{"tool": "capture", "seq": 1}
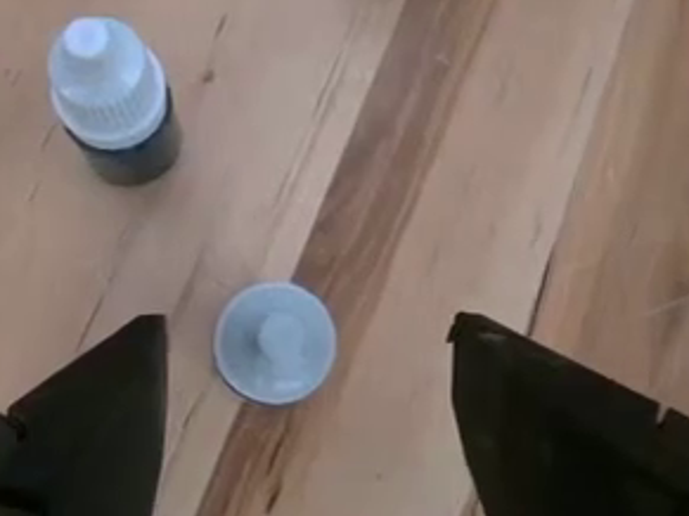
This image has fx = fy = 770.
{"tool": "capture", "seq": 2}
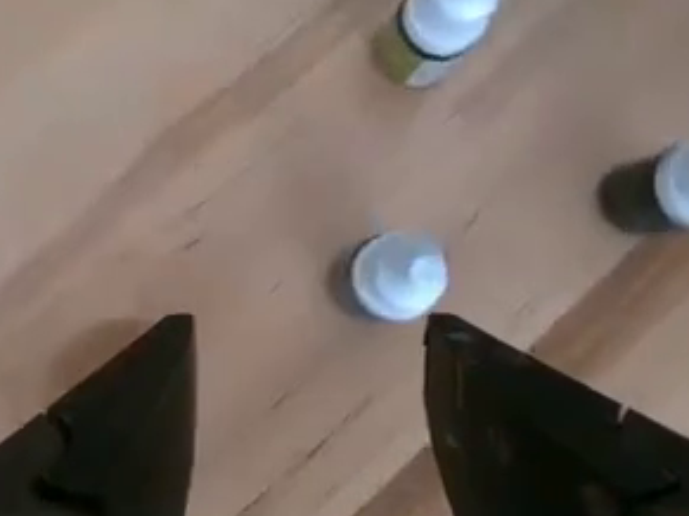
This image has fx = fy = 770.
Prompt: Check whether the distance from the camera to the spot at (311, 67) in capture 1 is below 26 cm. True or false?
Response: True

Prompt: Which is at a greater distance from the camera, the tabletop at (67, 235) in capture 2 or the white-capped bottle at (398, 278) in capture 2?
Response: The farther one is the tabletop.

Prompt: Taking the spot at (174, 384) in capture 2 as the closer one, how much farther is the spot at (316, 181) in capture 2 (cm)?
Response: 10.6 cm behind.

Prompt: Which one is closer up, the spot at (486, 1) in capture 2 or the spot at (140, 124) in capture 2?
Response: The spot at (486, 1) in capture 2 sits closer.

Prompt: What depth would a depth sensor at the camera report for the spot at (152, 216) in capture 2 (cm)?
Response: Estimated at 18.1 cm.

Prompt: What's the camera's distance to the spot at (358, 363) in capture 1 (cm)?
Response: 14.5 cm.

